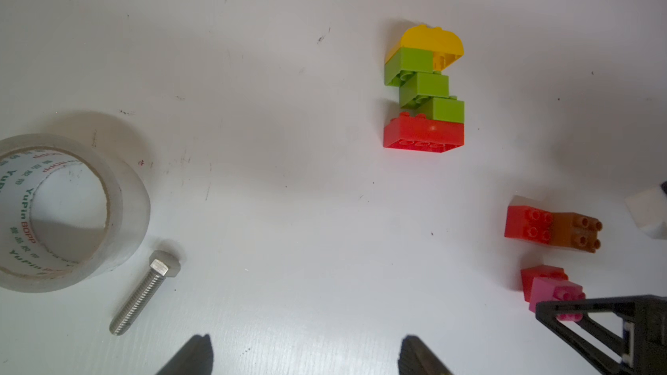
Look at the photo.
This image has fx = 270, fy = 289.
From the wrist camera, does the bolt at 162,263 show up left or right of the gripper? Answer: left
Would the hand remain short of the bolt at 162,263 following a 4 cm forward move along its axis? Answer: yes
